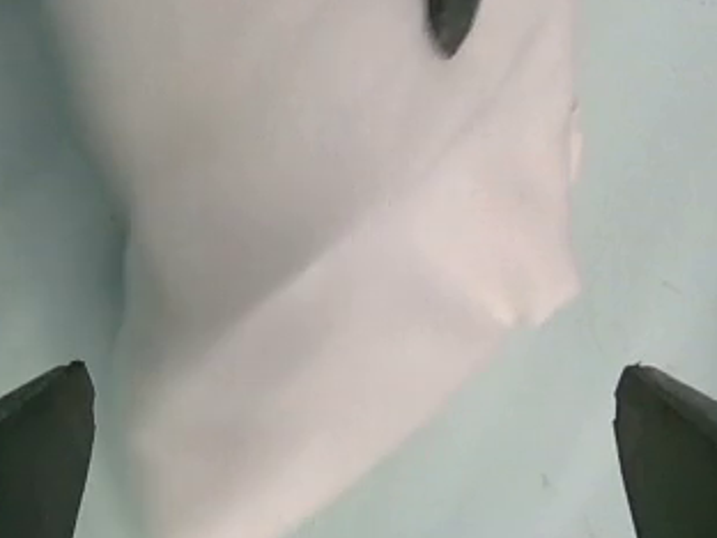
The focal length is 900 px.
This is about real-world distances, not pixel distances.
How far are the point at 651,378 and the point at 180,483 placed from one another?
137 millimetres

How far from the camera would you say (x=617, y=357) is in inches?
16.59

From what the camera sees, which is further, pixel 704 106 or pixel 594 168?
pixel 704 106

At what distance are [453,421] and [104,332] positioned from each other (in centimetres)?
15.1

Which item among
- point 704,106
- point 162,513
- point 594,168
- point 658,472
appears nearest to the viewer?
point 658,472

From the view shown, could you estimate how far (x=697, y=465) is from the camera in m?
0.114

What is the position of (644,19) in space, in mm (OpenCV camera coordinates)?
(131, -114, 411)

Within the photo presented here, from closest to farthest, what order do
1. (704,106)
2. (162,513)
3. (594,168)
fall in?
(162,513), (594,168), (704,106)

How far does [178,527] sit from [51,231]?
84mm

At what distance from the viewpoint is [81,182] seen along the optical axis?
0.209 m

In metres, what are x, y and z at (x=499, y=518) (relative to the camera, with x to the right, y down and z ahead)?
(0.057, 0.100, 0.358)

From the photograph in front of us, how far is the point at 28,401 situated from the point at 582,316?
0.303 meters

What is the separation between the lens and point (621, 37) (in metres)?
0.396

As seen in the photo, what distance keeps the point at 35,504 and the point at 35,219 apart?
95 millimetres

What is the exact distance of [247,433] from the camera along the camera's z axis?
0.240 metres

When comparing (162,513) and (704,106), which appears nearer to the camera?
(162,513)

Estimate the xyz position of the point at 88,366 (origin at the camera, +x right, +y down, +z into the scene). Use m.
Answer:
(-0.065, 0.023, 0.215)

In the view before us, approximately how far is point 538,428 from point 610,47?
0.547 feet

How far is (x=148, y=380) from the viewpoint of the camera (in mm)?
223

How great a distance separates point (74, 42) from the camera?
200 mm

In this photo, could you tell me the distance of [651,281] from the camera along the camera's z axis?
44.2cm

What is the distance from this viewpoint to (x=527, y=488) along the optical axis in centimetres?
37.2
